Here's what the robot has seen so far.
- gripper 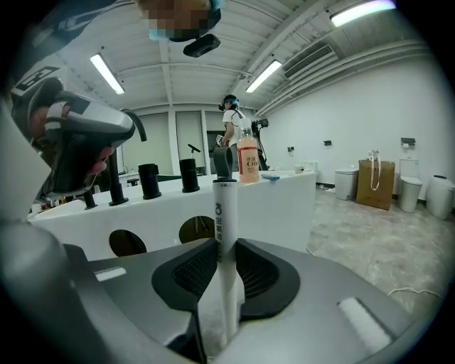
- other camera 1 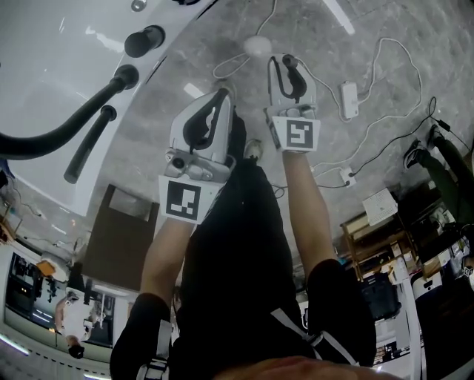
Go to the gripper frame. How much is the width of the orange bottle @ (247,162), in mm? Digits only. 56
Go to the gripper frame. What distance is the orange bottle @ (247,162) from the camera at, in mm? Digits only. 282
